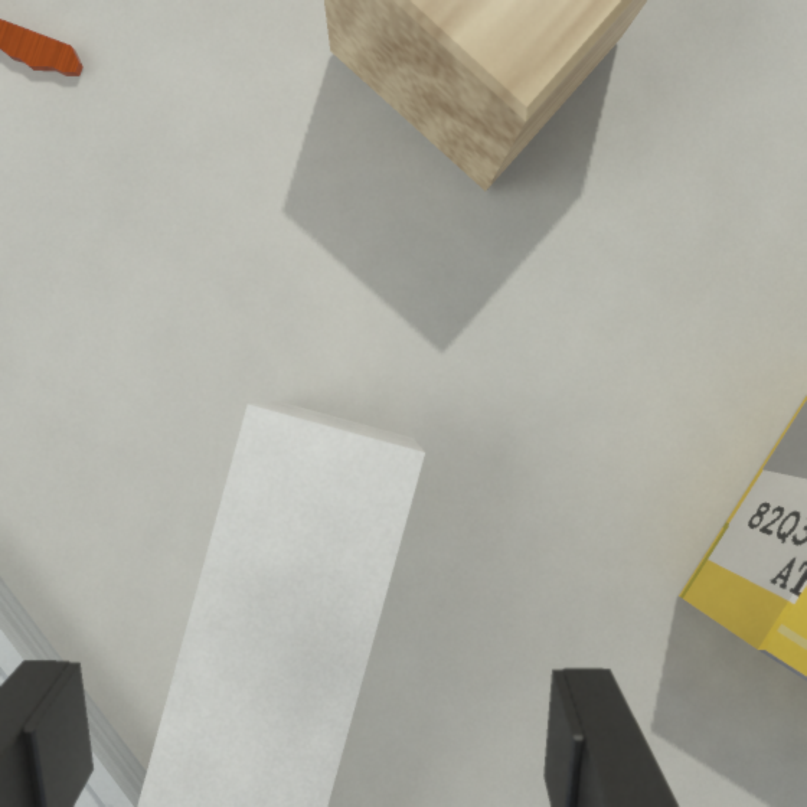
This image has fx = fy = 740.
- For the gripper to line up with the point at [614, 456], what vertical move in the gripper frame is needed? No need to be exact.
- 11 millimeters up
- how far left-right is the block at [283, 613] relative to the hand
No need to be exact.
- 11 millimeters to the left
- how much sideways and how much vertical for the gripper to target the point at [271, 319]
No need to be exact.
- 21 millimeters to the left, 45 millimeters up
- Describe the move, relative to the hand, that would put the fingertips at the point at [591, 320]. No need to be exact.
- 60 millimeters to the right, 44 millimeters up, 94 millimeters forward
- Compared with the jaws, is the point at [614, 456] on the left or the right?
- Right
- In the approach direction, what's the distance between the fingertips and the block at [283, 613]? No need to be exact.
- ~34 millimeters
